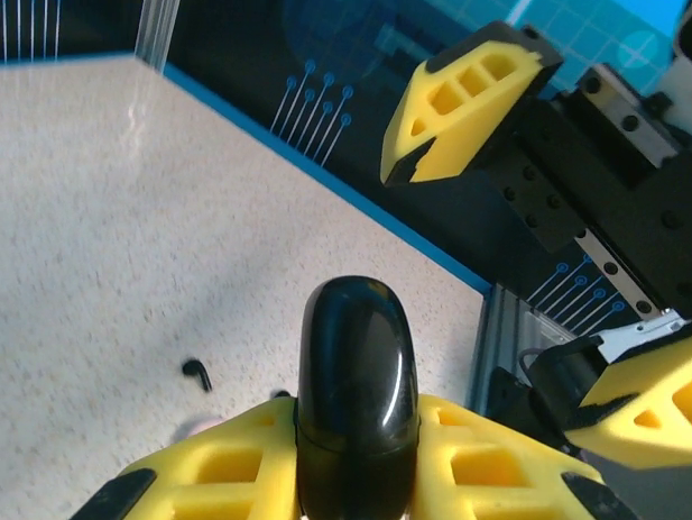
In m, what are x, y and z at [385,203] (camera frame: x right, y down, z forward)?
(0.068, -0.097, 0.761)

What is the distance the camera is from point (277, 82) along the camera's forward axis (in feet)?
2.410

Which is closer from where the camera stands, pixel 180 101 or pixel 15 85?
pixel 15 85

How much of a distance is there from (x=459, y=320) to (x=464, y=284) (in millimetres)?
96

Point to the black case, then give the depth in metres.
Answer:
[356, 376], 0.066 metres

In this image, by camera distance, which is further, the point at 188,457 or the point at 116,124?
the point at 116,124

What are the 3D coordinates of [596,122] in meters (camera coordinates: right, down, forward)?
(0.100, -0.055, 0.173)

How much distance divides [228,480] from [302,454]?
0.013 m

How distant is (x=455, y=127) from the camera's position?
5.74 inches

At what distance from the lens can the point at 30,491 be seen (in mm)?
269

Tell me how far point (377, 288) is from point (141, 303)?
14.78 inches

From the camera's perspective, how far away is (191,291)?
1.434 feet

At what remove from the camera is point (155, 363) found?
14.37 inches

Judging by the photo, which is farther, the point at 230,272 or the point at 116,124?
the point at 116,124

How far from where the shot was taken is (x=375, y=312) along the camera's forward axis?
0.074m

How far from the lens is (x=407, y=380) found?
0.070m

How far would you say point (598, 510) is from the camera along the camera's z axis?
0.053 metres

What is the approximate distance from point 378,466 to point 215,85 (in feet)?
2.714
